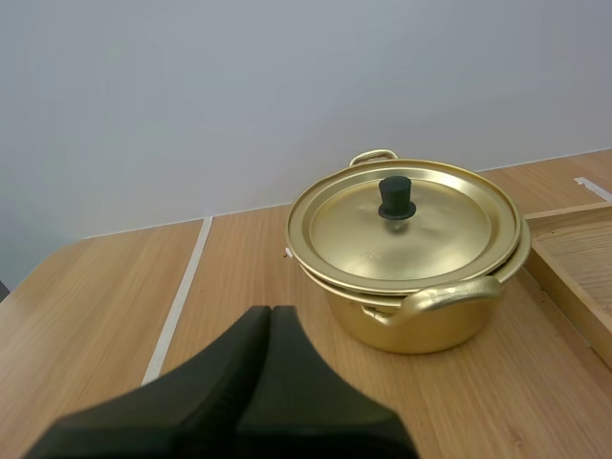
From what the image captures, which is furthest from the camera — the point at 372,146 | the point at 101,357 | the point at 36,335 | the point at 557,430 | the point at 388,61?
the point at 372,146

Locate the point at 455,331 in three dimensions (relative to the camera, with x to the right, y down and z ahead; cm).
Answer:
(9.3, 6.7, 24.1)

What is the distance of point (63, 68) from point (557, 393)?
0.526m

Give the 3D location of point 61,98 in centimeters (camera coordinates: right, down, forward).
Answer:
(-28.1, -14.5, 41.1)

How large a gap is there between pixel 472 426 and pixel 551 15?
16.35 inches

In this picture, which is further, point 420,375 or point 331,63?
point 331,63

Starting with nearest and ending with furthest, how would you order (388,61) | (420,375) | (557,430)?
(557,430) → (420,375) → (388,61)

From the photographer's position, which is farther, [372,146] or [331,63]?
[372,146]

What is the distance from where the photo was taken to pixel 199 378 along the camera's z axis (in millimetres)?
70

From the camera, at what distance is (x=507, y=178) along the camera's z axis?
453 mm

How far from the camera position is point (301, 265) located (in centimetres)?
25.4

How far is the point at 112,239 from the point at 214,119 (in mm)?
218

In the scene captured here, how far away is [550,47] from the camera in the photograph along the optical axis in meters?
0.406

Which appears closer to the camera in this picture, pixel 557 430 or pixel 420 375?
pixel 557 430

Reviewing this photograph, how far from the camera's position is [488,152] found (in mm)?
470

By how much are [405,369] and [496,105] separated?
341 mm

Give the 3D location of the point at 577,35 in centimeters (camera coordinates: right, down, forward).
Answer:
(28.8, -21.0, 40.1)

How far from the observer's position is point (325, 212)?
30.4cm

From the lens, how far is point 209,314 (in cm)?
33.4

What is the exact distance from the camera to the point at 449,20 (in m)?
0.388

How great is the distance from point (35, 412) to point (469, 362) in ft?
1.034

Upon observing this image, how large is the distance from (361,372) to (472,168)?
1.092 feet

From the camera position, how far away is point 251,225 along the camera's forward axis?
0.463 metres
